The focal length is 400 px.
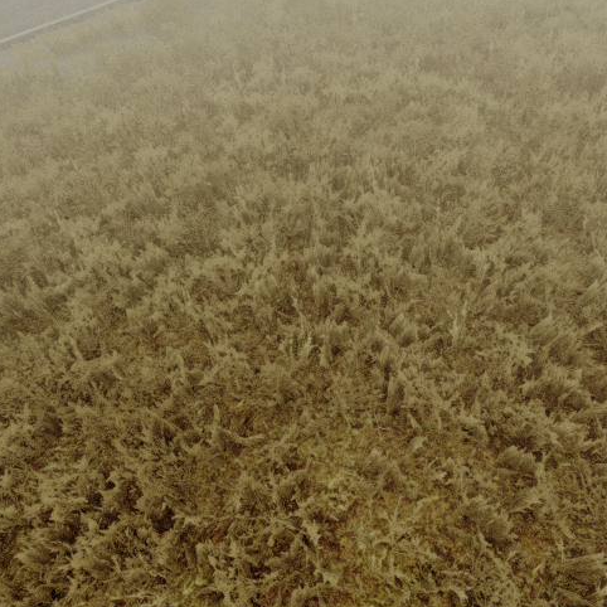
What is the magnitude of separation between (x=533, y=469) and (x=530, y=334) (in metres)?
1.10

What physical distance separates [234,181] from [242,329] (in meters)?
2.24

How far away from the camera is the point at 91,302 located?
149 inches

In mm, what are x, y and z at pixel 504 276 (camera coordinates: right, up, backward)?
(1820, 238, -3850)

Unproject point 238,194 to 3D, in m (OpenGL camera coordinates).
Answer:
(-0.75, 1.22, -4.53)

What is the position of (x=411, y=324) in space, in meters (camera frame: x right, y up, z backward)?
(0.95, -0.19, -3.68)

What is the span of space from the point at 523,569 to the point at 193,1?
12377 mm

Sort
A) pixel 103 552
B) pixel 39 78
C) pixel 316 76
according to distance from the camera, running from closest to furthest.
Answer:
pixel 103 552 < pixel 316 76 < pixel 39 78

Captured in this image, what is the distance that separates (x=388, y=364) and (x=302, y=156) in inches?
116

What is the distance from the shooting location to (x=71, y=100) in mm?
7478

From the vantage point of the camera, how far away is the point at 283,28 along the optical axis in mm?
7809

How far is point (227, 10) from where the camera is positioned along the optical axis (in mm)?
8894

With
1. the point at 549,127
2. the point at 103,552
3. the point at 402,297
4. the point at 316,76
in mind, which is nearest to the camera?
the point at 103,552

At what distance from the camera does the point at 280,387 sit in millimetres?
3314

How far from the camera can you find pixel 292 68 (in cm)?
700

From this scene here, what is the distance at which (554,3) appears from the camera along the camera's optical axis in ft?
25.3

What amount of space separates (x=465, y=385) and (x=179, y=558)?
260 cm

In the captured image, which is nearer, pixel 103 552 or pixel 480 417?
pixel 103 552

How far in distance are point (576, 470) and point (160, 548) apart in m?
2.95

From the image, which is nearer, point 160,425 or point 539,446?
point 539,446

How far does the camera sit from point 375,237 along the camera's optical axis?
4.01m

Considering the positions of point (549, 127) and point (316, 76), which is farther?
point (316, 76)

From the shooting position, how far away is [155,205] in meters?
5.17
